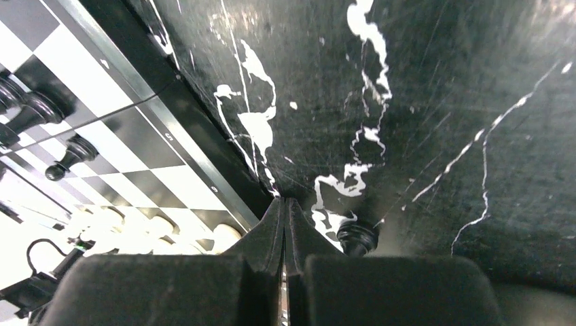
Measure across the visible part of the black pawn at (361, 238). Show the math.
Physical size ≈ 1.9 cm
Edge pixels: (337, 238), (378, 238)
Apparent size = 378 − 337 = 41 px
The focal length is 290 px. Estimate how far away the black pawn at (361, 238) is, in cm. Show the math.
Distance from the camera = focal length × physical size ÷ apparent size = 290 × 1.9 ÷ 41 = 13.4 cm
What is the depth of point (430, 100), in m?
0.082
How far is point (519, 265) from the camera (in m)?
0.115
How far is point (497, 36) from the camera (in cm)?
6.5
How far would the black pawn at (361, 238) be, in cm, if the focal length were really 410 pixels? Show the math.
Distance from the camera = focal length × physical size ÷ apparent size = 410 × 1.9 ÷ 41 = 19.0 cm
